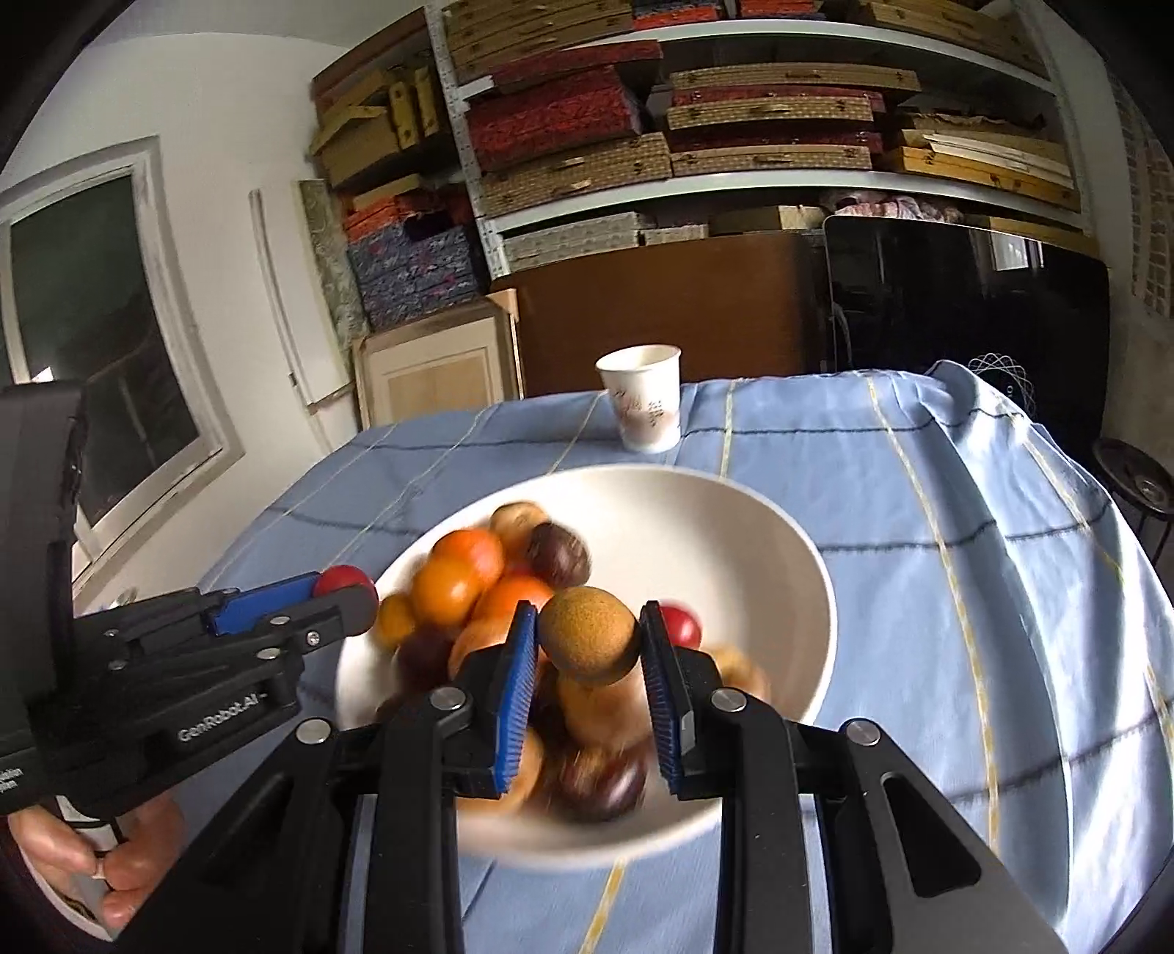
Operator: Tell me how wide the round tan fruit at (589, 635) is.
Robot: Around 1.0 inches, I'd say.
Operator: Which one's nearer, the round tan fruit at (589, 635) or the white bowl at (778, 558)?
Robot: The round tan fruit, it seems.
